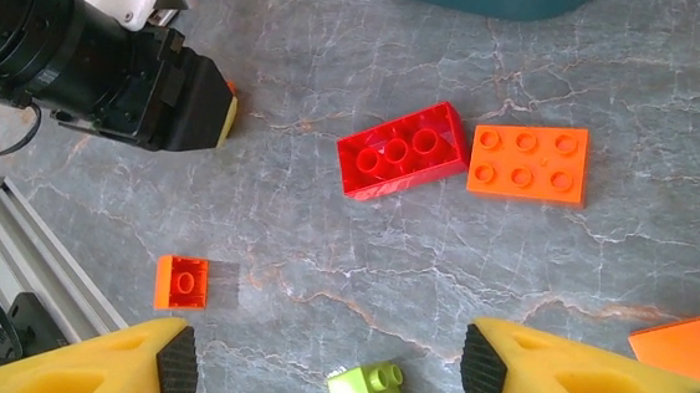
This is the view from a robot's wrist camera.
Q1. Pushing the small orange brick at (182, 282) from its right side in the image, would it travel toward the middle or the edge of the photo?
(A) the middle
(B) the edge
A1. B

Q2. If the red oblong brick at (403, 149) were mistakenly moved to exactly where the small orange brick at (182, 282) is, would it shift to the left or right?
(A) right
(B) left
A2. B

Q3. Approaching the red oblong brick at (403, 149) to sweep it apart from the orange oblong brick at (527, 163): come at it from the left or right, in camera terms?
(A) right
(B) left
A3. A

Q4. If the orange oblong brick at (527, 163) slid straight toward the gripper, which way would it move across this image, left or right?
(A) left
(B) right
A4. A

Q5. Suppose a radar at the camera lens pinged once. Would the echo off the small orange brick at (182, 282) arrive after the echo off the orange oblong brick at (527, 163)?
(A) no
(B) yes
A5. B

